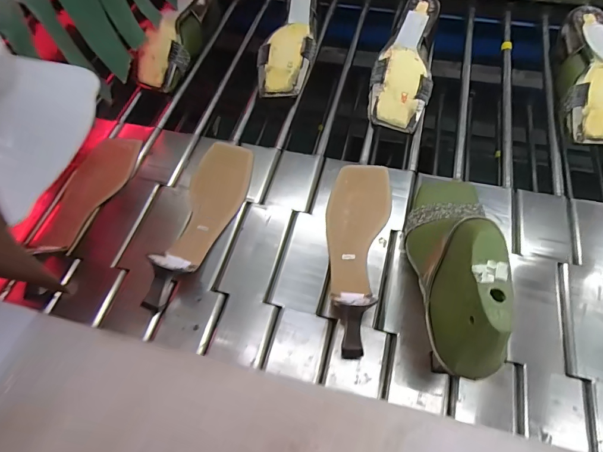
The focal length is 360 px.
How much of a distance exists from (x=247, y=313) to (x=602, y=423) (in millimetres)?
362

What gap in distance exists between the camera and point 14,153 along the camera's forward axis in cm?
32.9

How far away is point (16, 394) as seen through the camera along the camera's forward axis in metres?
0.324

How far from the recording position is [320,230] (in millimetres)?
450

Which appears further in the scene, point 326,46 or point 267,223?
point 326,46

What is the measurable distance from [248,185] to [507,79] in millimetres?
448

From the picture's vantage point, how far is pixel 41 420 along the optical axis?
1.059 ft

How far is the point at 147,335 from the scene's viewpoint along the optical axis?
15.72 inches

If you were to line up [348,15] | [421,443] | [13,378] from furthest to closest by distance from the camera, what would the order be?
[348,15]
[13,378]
[421,443]

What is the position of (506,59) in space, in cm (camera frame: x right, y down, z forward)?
(34.1, -27.7, 59.5)

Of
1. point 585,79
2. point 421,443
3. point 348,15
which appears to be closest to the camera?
point 421,443

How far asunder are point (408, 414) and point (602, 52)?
0.550 m

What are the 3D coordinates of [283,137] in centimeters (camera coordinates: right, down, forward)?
(-2.7, -13.2, 53.0)

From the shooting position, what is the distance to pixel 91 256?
46.5cm

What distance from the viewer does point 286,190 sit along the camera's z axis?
0.485 m

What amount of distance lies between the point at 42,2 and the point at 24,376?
15.41 inches

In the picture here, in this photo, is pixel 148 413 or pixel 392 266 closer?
pixel 148 413

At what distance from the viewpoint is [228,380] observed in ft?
1.051

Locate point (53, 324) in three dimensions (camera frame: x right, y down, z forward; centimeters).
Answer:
(-24.4, 9.7, 35.2)

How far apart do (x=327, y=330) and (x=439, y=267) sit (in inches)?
5.47

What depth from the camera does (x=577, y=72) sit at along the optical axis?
0.497 meters

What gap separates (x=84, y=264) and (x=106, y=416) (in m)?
0.212

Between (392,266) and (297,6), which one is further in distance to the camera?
(297,6)
